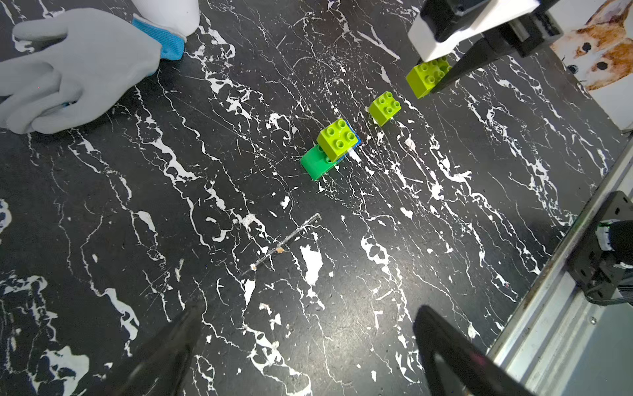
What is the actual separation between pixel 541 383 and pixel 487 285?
0.410 ft

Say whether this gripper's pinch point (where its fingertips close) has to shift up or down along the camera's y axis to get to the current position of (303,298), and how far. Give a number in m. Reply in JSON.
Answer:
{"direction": "down", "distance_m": 0.059}

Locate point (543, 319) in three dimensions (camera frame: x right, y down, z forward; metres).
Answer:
(0.323, 0.161, 0.304)

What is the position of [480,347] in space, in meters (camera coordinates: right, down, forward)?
(0.215, 0.180, 0.277)

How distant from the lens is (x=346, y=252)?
0.883ft

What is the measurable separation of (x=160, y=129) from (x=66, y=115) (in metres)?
0.081

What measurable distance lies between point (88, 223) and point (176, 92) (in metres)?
0.164

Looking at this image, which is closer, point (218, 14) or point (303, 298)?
point (303, 298)

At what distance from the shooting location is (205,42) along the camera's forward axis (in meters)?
0.296

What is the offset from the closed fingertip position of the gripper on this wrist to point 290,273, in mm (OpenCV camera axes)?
(-21, 33, 156)

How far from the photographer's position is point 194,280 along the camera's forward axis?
23.0cm

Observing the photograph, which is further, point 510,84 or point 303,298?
point 510,84

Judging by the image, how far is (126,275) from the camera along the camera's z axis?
22.0 centimetres

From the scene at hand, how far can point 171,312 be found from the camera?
22.0 centimetres

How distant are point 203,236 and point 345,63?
0.298m

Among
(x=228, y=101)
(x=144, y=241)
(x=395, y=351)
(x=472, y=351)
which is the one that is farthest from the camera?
(x=228, y=101)

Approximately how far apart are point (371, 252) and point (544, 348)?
0.878 feet

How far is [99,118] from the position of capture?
0.814 feet

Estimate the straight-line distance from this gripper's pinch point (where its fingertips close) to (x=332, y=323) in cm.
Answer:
17.6

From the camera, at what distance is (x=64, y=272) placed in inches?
8.27

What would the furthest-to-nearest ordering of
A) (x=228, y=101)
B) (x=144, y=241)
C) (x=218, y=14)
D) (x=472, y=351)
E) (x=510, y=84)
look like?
(x=510, y=84) > (x=218, y=14) > (x=228, y=101) > (x=144, y=241) > (x=472, y=351)

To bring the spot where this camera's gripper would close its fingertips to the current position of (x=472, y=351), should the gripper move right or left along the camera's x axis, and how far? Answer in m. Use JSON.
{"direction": "right", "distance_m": 0.051}

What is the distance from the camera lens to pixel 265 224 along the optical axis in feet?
0.845

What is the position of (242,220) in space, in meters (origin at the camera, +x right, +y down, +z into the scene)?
(-0.076, 0.028, 0.254)

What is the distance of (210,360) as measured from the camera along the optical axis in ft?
0.714

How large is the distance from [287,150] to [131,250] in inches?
7.68

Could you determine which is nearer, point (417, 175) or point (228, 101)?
point (228, 101)
